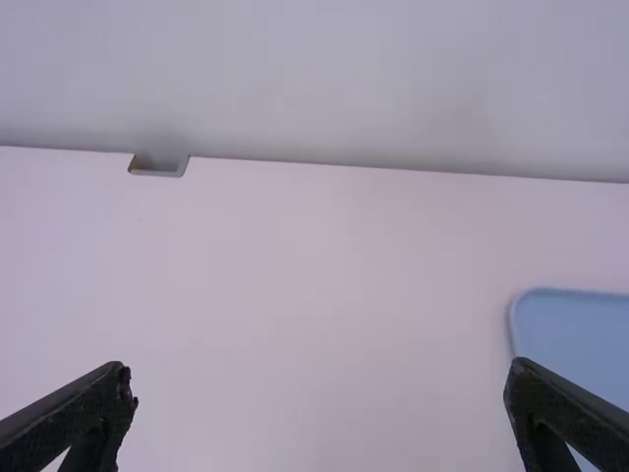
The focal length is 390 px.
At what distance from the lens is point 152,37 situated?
349 mm

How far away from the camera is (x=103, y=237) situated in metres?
0.381

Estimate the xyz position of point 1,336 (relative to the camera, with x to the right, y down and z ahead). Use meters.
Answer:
(-0.269, 0.082, 0.326)

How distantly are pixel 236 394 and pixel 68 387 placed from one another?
242mm

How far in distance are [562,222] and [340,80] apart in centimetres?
26.6

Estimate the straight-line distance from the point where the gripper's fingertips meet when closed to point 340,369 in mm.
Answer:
228

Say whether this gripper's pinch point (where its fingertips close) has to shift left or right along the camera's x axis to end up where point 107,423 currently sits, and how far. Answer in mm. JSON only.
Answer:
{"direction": "left", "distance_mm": 47}

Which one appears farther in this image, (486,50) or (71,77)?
(71,77)

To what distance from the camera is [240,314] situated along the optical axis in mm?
337

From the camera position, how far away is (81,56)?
37.0cm

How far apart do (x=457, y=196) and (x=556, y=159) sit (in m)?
0.127

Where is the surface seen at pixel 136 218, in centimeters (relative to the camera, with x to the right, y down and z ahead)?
(-18.4, -2.2, 39.4)

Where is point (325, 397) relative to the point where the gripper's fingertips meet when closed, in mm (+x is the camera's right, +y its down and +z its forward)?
(7, 88, 205)

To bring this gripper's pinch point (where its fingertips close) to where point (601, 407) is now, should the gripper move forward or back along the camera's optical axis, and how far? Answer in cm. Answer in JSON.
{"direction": "back", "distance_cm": 2.8}

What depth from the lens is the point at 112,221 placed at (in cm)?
39.2

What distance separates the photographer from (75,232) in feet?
1.263

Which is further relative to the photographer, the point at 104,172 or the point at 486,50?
the point at 104,172

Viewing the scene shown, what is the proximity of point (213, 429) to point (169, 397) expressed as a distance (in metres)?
0.044

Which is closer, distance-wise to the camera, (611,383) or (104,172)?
(611,383)

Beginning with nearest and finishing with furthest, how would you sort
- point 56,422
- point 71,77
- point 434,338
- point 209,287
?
1. point 56,422
2. point 434,338
3. point 209,287
4. point 71,77

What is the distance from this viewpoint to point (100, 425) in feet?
0.273

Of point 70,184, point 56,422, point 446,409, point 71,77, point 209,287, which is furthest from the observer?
point 70,184

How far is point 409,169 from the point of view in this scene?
45.8cm

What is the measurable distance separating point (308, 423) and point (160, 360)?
131 mm

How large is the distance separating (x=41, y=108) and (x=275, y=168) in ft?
0.889

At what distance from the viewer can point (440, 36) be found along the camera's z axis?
326 mm

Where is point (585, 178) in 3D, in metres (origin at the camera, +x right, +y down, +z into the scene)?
(0.314, -0.072, 0.444)
